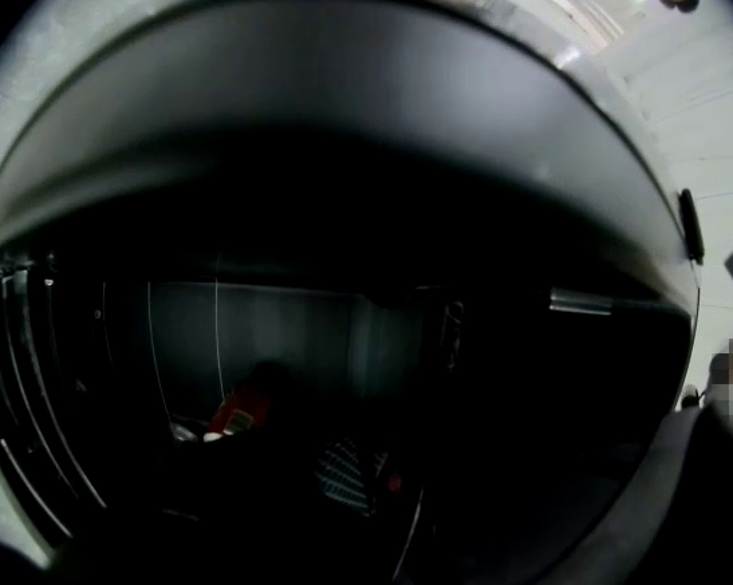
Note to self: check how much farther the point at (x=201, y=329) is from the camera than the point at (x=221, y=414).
0.041 meters
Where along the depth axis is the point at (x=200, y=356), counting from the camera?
0.247 meters
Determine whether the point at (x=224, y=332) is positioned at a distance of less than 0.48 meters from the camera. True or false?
true
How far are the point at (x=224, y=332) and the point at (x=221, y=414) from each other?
0.108 meters
